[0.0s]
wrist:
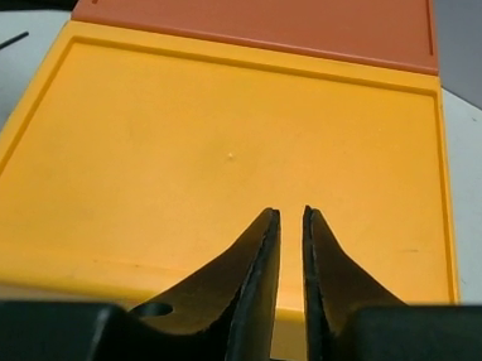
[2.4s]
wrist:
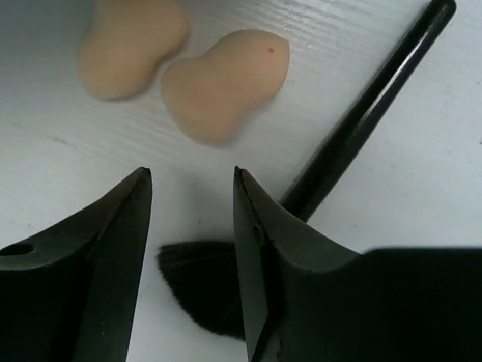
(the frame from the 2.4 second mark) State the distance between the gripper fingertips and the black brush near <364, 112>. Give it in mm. 83 mm
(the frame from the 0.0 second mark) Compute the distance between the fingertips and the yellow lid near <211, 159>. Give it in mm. 113 mm
